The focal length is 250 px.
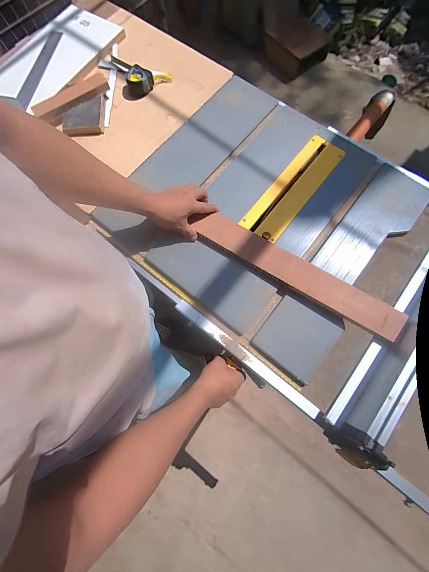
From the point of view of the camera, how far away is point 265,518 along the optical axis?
3.378 feet

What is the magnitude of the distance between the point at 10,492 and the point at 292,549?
4.472ft

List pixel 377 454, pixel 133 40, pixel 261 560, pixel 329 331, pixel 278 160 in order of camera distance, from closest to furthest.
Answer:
pixel 377 454, pixel 329 331, pixel 278 160, pixel 133 40, pixel 261 560

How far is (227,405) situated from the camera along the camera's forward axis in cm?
121.3

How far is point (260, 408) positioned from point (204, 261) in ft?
3.240

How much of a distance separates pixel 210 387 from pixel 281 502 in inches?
40.09

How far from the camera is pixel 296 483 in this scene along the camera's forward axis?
1.118 metres

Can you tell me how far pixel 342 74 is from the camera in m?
1.997

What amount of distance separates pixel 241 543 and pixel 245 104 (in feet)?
5.136

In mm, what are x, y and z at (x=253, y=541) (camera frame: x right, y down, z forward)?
(155, 1026, 994)

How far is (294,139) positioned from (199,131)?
0.826 ft

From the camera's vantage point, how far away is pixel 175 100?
686mm

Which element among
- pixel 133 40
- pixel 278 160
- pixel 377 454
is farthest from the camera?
pixel 133 40

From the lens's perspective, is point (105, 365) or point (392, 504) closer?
point (105, 365)

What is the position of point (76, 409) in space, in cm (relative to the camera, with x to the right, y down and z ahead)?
(-13.6, 12.1, 24.4)

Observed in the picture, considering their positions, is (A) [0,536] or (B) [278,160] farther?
(B) [278,160]

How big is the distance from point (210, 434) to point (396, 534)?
90.2 centimetres

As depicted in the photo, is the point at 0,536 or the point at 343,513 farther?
the point at 343,513

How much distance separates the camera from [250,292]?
53.6 cm

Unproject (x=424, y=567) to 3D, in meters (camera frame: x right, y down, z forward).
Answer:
(0.888, 1.188, 1.046)

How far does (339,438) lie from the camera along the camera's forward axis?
436 mm

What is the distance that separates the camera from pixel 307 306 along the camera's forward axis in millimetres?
523

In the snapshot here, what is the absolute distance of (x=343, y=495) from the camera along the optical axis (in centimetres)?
111.2
